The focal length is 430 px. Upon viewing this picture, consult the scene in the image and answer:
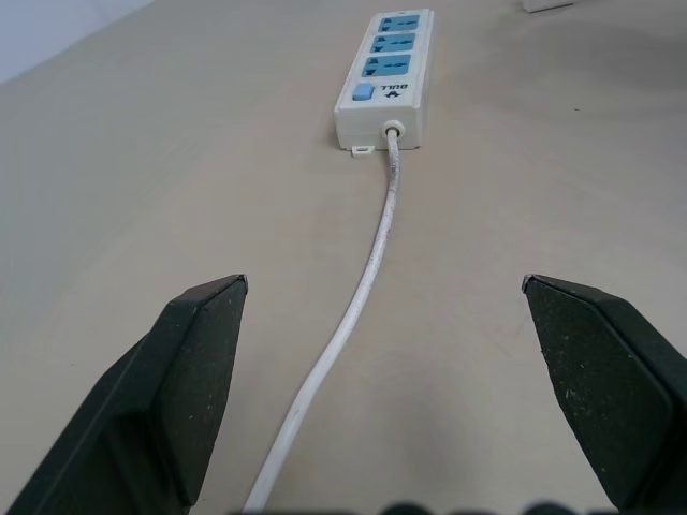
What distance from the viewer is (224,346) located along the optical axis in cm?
8.8

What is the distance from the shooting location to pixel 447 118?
0.302m

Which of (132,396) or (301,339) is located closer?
(132,396)

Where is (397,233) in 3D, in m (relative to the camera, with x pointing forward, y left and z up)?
(0.234, -0.030, 0.014)

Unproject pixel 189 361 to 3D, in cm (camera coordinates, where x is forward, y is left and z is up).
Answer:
(6.9, 2.5, -1.7)

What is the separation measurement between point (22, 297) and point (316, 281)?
0.181 meters

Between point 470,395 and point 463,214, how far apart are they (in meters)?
0.107

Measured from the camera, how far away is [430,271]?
211 millimetres

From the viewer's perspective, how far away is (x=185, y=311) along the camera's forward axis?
0.074 meters

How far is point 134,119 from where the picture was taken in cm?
38.4

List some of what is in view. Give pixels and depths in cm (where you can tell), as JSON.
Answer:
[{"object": "strip", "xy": [386, 78], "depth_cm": 28.2}, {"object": "cord", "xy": [370, 274]}]

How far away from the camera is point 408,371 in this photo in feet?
0.581

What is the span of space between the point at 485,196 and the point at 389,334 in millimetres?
105

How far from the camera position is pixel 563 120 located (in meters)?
0.278

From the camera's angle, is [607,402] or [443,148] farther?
[443,148]

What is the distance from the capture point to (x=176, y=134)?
1.154 ft

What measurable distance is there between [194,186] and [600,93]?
0.956 feet

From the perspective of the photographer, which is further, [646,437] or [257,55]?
[257,55]
